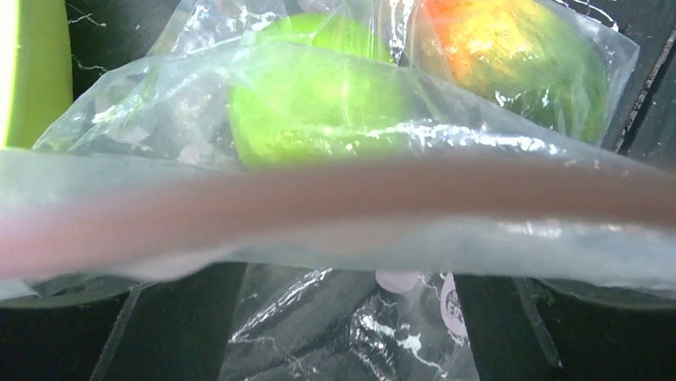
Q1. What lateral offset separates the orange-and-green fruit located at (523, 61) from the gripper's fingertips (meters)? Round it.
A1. 0.08 m to the right

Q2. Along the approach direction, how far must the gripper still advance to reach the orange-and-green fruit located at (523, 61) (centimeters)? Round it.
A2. 8 cm

